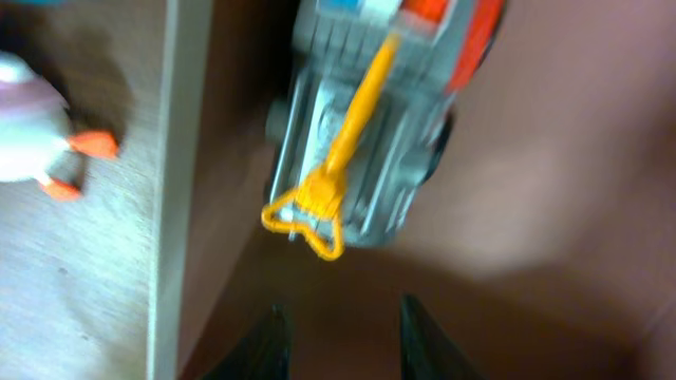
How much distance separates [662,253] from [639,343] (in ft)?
0.158

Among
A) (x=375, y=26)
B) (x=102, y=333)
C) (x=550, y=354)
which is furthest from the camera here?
(x=102, y=333)

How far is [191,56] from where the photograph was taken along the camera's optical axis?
82mm

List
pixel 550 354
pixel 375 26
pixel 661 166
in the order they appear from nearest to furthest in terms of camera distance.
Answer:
pixel 375 26
pixel 661 166
pixel 550 354

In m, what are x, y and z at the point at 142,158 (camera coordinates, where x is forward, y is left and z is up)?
(0.198, 0.112, 0.017)

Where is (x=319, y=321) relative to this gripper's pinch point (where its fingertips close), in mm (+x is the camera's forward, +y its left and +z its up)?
(86, 8, -35)

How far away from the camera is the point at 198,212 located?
0.359 feet

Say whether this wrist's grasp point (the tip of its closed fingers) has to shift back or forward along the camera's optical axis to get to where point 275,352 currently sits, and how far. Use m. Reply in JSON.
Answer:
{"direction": "back", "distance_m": 0.021}

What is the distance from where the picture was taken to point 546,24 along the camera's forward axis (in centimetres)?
13.3

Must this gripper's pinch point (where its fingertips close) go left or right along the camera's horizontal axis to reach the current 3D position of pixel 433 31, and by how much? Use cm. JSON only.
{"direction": "right", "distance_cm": 2.4}

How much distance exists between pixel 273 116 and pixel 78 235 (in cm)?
21.1

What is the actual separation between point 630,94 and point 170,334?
0.194 metres

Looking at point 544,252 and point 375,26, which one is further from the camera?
point 544,252

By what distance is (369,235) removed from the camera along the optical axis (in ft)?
0.332

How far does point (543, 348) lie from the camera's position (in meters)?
0.175

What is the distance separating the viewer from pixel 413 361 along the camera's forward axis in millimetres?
72

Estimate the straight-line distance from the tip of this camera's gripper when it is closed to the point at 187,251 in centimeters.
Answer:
5.2

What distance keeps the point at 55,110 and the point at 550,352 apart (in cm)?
28.8

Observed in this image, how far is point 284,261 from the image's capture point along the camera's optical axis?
0.180 metres

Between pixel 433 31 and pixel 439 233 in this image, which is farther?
pixel 439 233

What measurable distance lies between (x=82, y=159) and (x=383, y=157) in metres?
0.203

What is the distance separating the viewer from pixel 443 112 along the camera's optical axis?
0.311 feet

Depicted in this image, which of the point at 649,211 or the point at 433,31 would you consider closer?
the point at 433,31

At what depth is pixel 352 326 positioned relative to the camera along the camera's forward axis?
186mm

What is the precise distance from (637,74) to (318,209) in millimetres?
137

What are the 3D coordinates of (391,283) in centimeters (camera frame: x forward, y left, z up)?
(18.2, -3.0, -5.0)

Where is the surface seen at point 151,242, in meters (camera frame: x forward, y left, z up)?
(0.216, 0.116, -0.034)
